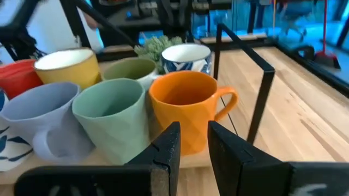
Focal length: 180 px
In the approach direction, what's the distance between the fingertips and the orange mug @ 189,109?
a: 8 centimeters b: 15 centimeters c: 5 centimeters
a

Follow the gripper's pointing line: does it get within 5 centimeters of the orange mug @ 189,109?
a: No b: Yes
b

